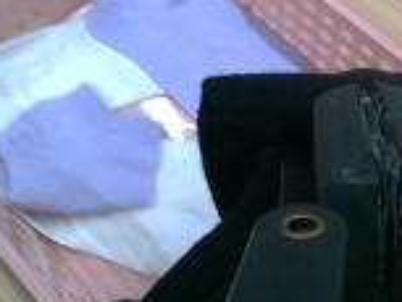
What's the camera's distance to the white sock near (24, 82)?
40.2 centimetres
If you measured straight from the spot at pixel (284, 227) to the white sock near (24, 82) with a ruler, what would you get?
35.7 centimetres
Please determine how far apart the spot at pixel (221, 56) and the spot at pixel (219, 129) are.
24.2 centimetres
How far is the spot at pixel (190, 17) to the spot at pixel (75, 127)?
10.7 centimetres
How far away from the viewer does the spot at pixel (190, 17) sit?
40.2 centimetres
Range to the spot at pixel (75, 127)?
37.6 centimetres
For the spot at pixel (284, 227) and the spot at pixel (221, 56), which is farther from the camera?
The spot at pixel (221, 56)
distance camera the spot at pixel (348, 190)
7.7 centimetres
